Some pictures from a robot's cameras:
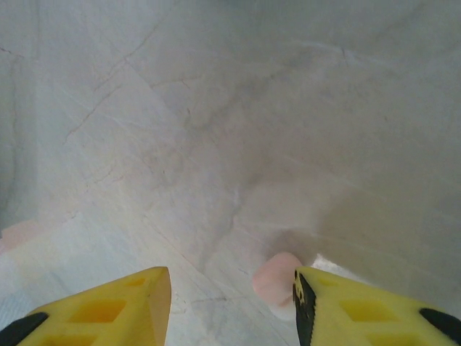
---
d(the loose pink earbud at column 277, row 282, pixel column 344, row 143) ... 2.1 inches
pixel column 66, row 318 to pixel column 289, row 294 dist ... 2.8 inches
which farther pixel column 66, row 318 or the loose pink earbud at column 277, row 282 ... the loose pink earbud at column 277, row 282
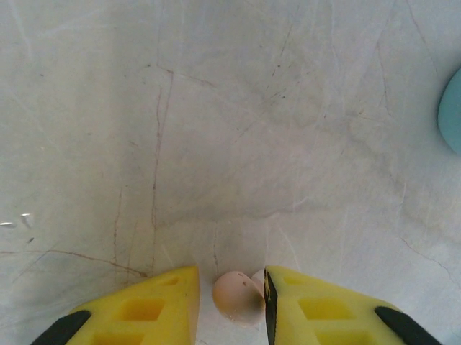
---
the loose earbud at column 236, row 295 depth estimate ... 3.6 inches
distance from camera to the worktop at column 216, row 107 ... 2.9 inches
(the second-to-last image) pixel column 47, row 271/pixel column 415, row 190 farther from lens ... pixel column 47, row 271
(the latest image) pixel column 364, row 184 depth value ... 4.4 inches
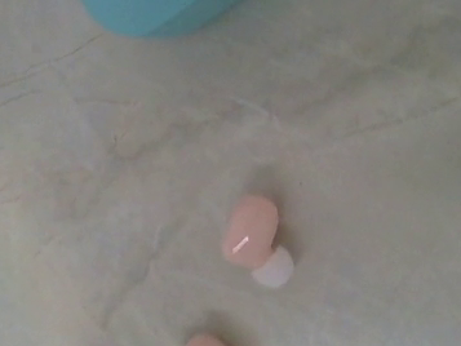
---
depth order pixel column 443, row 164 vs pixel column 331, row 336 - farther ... pixel column 331, row 336
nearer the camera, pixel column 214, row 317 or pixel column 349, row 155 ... pixel column 349, row 155
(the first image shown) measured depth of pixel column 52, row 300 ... 11.4 inches
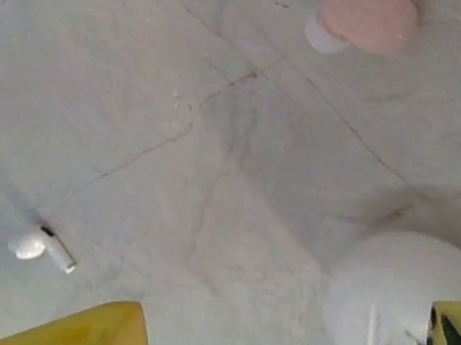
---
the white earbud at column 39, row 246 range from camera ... 11.6 inches
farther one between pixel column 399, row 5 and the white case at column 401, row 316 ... the white case at column 401, row 316
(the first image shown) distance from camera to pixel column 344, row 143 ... 3.3 inches
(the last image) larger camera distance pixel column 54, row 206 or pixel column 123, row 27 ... pixel column 54, row 206
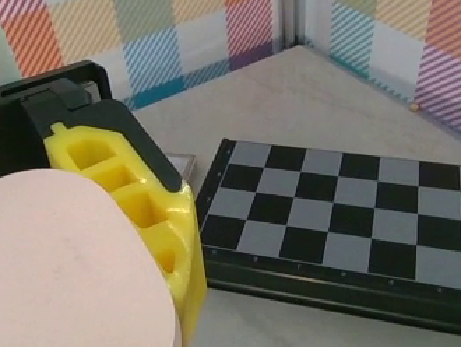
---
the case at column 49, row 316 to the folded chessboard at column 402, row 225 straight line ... 18.6 inches
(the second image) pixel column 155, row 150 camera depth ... 2.8 inches
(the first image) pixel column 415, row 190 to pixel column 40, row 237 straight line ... 11.1 inches
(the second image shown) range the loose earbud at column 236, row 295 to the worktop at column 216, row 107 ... 2.4 inches
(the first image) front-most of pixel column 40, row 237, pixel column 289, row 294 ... pixel column 289, row 294
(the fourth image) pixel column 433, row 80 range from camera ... 5.3 inches
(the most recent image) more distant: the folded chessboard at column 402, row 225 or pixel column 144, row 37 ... pixel column 144, row 37
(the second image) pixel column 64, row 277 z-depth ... 2.9 inches
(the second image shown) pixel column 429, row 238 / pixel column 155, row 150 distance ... 6.2 inches
